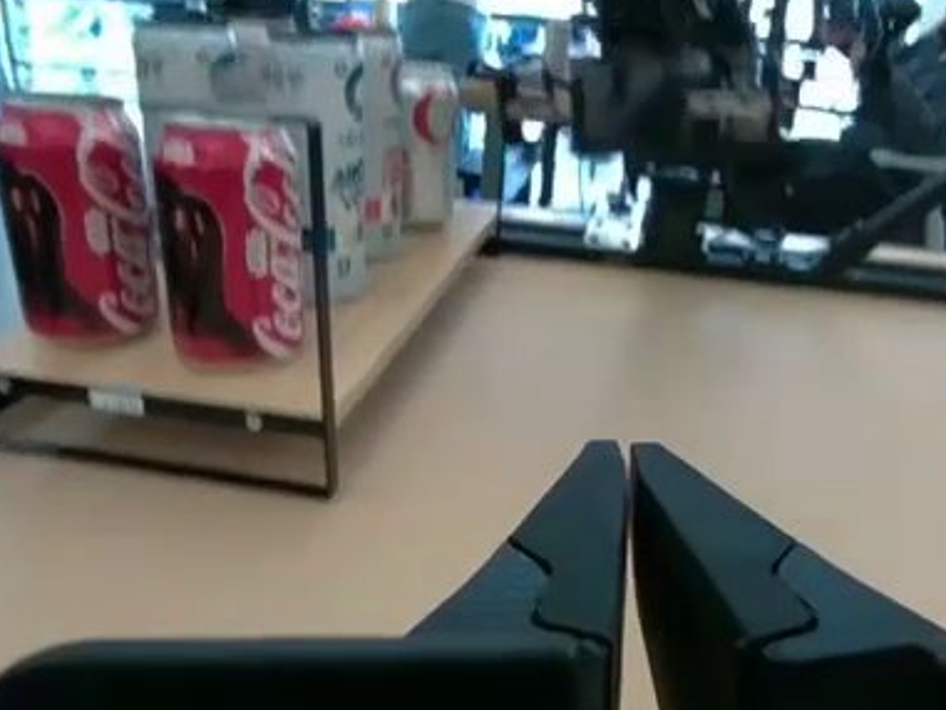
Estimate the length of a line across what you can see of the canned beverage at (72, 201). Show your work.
Real size ≈ 11.9 cm
Edge pixels: (59, 98), (91, 340)
Size in pixels = √((91 − 59)² + (340 − 98)²) = 244 px
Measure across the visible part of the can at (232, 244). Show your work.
Real size ≈ 11.8 cm
Edge pixels: (220, 119), (244, 363)
Size in pixels = √((244 − 220)² + (363 − 119)²) = 245 px
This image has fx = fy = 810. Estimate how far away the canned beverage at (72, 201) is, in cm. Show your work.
Depth = focal length × real size ÷ size in pixels = 810 × 11.9 ÷ 244 = 39.5 cm
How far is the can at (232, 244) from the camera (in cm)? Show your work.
Depth = focal length × real size ÷ size in pixels = 810 × 11.8 ÷ 245 = 39.0 cm
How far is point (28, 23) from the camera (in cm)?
436.1
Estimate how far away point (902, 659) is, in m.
0.039
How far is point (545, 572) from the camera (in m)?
0.069
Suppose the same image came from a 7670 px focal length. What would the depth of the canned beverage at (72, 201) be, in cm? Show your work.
Depth = focal length × real size ÷ size in pixels = 7670 × 11.9 ÷ 244 = 374.1 cm
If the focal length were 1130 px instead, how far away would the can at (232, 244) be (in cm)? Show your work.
Depth = focal length × real size ÷ size in pixels = 1130 × 11.8 ÷ 245 = 54.4 cm
